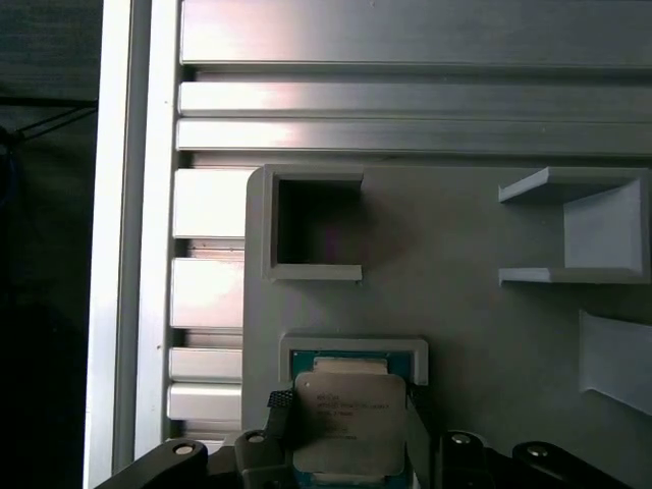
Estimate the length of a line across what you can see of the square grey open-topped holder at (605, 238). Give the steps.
True size ≈ 3.8 cm
Opposite edges: (574, 168), (574, 282)
Size in the image = 282 − 168 = 114 px
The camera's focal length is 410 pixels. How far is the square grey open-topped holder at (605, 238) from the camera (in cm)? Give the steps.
Distance = focal length × true size ÷ size in the image = 410 × 3.8 ÷ 114 = 13.7 cm
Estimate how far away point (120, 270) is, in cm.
18.1
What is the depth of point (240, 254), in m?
0.183
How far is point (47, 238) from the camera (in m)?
1.050
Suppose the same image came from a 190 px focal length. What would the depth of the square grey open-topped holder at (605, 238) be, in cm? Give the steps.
Distance = focal length × true size ÷ size in the image = 190 × 3.8 ÷ 114 = 6.3 cm
